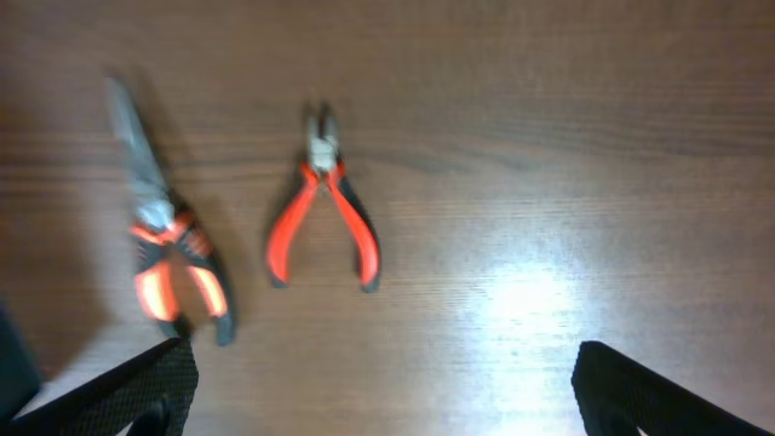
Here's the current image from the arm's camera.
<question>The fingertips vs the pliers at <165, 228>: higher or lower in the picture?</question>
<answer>Lower</answer>
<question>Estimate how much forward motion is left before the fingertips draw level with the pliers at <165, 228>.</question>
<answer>~12.7 centimeters</answer>
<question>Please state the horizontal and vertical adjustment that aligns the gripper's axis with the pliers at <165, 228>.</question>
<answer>Left 12.5 centimeters / down 2.7 centimeters</answer>
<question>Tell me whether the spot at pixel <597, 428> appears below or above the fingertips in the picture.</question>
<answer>Below</answer>
